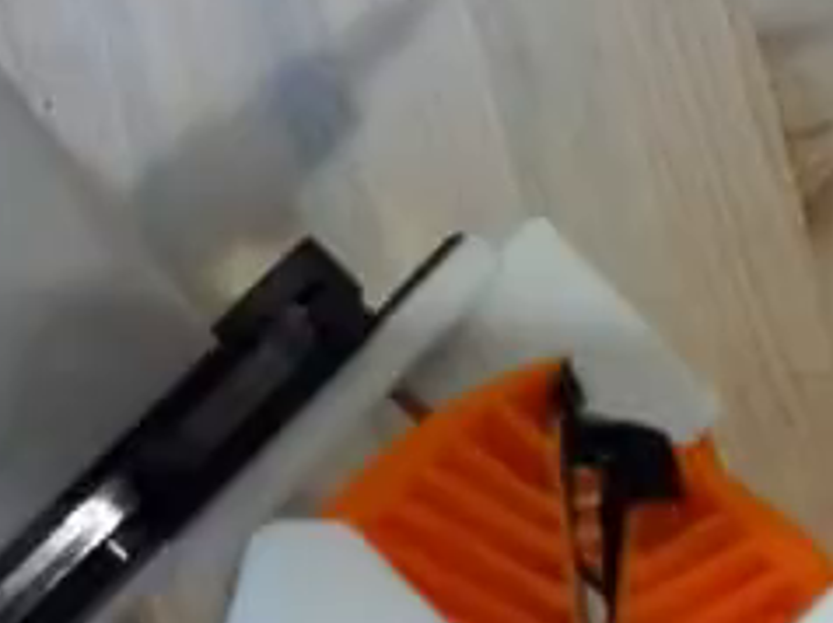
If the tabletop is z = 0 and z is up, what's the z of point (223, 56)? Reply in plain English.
It's 0 in up.
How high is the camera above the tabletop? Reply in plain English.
It's 16 in up.
